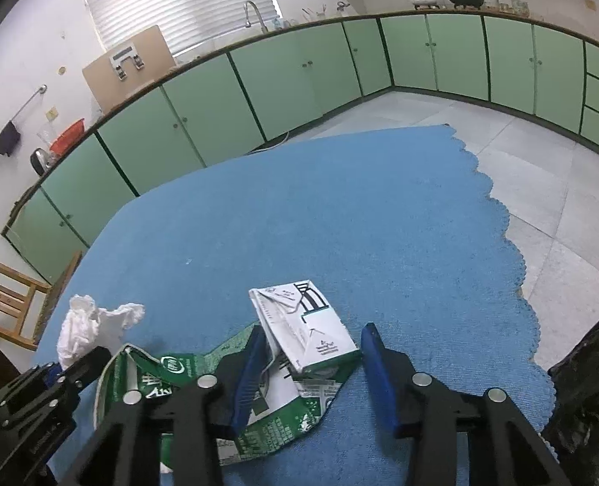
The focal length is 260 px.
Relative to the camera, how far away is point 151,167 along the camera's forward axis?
132.4cm

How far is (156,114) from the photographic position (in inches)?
46.93

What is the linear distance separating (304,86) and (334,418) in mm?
1910

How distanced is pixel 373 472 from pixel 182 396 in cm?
8.0

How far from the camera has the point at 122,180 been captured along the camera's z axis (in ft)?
4.070

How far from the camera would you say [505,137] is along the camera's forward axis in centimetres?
106.3

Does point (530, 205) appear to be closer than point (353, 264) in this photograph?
No

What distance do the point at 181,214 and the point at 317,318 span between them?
231 mm

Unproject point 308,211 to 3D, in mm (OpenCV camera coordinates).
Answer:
(6, -25, 202)

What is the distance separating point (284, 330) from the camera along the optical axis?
10.8 cm

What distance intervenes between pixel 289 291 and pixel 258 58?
172.0 cm

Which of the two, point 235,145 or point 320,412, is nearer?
point 320,412

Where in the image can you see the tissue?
(82, 327)

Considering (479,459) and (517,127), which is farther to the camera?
(517,127)

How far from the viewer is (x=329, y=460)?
81mm

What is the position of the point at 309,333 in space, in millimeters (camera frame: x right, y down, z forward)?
(4, 39, 108)

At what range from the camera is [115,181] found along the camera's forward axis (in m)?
1.215

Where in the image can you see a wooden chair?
(6,297)

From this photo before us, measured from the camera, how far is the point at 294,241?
182mm

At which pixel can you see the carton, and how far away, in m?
[296,314], 0.115 m
